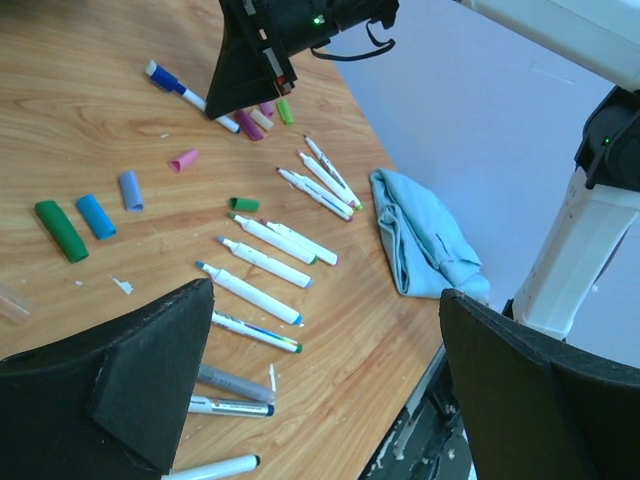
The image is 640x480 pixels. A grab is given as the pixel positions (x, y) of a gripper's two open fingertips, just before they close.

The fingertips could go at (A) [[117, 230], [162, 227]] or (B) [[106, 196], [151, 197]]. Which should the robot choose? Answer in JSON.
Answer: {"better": "B", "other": "misses"}

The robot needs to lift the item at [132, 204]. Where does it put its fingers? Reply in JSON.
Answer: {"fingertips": [[107, 191], [148, 194]]}

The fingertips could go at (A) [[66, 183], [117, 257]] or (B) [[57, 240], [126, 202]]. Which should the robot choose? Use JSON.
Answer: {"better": "A", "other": "blocked"}

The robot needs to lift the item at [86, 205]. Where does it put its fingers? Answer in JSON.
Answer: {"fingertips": [[62, 186], [126, 252]]}

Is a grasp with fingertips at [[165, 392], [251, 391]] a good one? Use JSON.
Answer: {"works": false, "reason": "finger_hits_object"}

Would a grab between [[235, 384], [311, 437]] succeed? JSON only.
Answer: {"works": false, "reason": "finger_hits_object"}

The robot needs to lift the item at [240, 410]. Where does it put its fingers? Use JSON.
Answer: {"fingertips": [[231, 434], [240, 367]]}

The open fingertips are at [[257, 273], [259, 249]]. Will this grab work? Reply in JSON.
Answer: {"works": true}

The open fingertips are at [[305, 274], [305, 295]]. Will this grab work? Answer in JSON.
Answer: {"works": false, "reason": "off_balance"}

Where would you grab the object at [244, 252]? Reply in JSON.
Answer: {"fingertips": [[267, 283], [268, 250]]}

